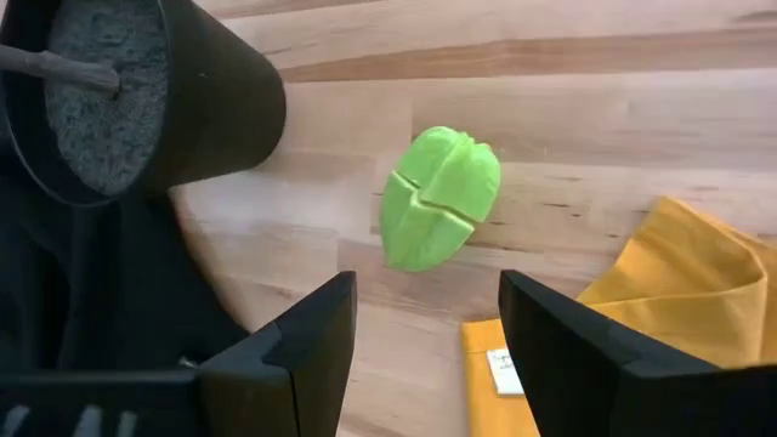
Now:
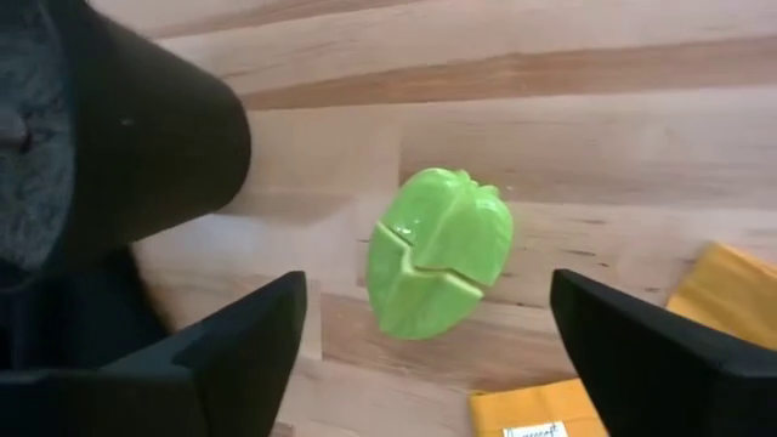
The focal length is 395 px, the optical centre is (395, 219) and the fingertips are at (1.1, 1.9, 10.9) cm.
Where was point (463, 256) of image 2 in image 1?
[459, 196]
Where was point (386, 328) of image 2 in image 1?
[394, 260]
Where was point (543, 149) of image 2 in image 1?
[530, 118]
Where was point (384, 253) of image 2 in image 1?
[395, 197]
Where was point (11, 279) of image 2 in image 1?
[91, 198]
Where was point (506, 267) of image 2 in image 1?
[495, 214]
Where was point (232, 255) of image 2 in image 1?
[262, 208]
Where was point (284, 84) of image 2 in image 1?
[317, 60]
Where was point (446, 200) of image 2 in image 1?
[447, 150]
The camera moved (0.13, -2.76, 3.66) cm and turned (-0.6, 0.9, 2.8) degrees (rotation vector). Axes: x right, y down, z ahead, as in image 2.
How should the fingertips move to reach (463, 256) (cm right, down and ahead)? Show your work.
Same point in image 1: (459, 196)
Lens distortion: small
With the camera's turn undone = (459, 196) rotated by (0.6, -0.9, -2.8) degrees = (451, 189)
Disparity in y = 189 − 256 = -67 px
Pixels from centre = 189 − 219 = -30 px
Depth = (focal length × move down − pixels from centre × move ahead) ÷ disparity = (395 × (-2.76) − (-30) × 3.66) ÷ (-67) = (-1090.2 − (-109.8)) ÷ (-67) = -980.4 ÷ (-67) = 14.6 cm
Right of the camera = (x − centre x) × depth ÷ focal length = (463 − 395) × 14.6 ÷ 395 = 2.5 cm
Down from the camera = (y − centre y) × depth ÷ focal length = (256 − 219) × 14.6 ÷ 395 = 1.4 cm
From the fingertips = (right, down, depth) − fingertips = (2.5, 1.4, 14.6) − (1.1, 1.9, 10.9) = (1.4, -0.5, 3.7) cm
Between the fingers? no
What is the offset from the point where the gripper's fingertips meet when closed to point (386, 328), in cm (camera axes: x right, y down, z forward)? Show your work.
Same point in image 1: (394, 260)
Lens distortion: small
With the camera's turn undone = (394, 260) rotated by (0.6, -0.9, -2.8) degrees = (390, 256)
Disparity in y = 256 − 328 = -72 px
Pixels from centre = 256 − 219 = 37 px
Depth = (focal length × move down − pixels from centre × move ahead) ÷ disparity = (395 × (-2.76) − 37 × 3.66) ÷ (-72) = (-1090.2 − 135.42) ÷ (-72) = -1225.62 ÷ (-72) = 17.0 cm
Right of the camera = (x − centre x) × depth ÷ focal length = (386 − 395) × 17.0 ÷ 395 = -0.4 cm
Down from the camera = (y − centre y) × depth ÷ focal length = (328 − 219) × 17.0 ÷ 395 = 4.7 cm
From the fingertips = (right, down, depth) − fingertips = (-0.4, 4.7, 17.0) − (1.1, 1.9, 10.9) = (-1.5, 2.8, 6.1) cm
Between the fingers? no
